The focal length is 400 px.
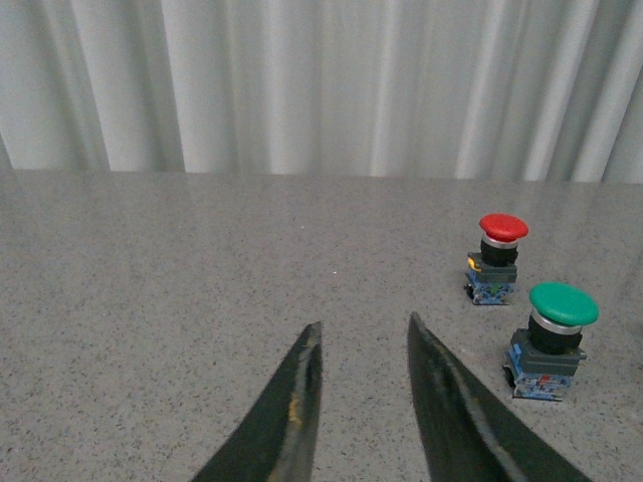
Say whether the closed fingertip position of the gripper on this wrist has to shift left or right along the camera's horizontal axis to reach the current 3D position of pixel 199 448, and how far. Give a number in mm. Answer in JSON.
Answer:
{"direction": "left", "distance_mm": 83}

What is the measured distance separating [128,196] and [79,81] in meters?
0.222

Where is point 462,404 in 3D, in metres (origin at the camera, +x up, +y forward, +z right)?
(-0.027, 0.069, 0.025)

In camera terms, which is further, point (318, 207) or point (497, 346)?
point (318, 207)

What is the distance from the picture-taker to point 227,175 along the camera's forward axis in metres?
0.653

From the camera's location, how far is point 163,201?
0.555m

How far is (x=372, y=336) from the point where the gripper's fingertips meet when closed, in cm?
22.9

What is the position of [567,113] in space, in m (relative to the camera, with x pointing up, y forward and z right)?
(0.206, 0.614, 0.380)

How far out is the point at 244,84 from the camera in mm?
616

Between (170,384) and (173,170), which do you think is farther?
(173,170)

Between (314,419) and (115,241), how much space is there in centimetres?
43.8

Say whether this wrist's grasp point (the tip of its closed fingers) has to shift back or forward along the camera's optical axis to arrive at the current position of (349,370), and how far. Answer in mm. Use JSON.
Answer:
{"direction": "forward", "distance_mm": 190}

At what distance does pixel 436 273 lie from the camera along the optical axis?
1.329ft

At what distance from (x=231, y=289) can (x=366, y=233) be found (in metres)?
0.180

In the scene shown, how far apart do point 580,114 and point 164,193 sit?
2.110 ft

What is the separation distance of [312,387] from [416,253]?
0.378 m

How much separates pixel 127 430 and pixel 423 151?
1.848 feet

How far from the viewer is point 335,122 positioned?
633 millimetres

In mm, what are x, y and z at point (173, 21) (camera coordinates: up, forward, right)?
(312, 550, -205)

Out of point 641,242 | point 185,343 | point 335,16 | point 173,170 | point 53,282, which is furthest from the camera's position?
point 173,170

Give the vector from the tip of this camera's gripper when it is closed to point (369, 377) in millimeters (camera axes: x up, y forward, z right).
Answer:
(-74, 184, 24)

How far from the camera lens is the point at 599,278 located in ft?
1.315

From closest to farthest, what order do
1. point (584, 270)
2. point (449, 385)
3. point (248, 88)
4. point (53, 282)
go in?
point (449, 385), point (53, 282), point (584, 270), point (248, 88)

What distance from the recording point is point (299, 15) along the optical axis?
557mm

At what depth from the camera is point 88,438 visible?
0.242m

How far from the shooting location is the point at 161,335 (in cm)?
32.1

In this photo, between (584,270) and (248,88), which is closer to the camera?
(584,270)
